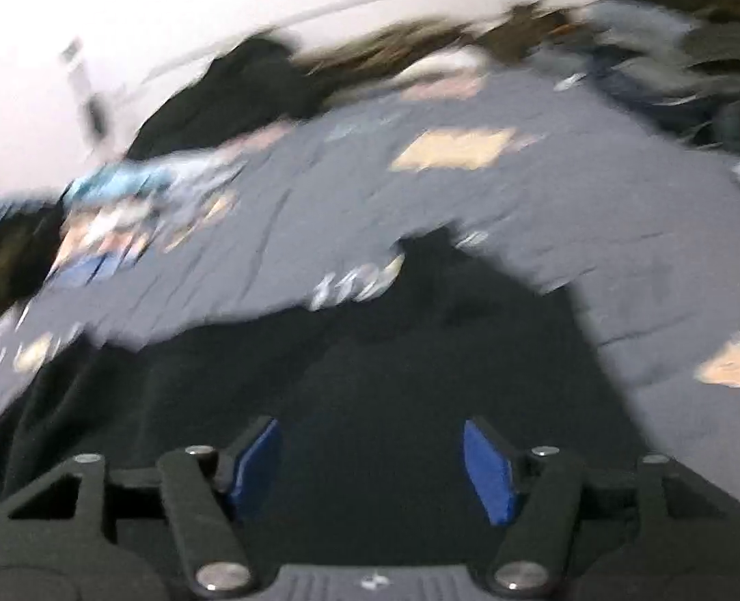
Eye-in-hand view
<question>The point at (x=91, y=440) or the point at (x=369, y=521), which one's closer?</question>
<answer>point at (x=369, y=521)</answer>
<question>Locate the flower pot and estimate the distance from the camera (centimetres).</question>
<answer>no flower pot in this image</answer>
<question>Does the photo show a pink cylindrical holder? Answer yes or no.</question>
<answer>no</answer>
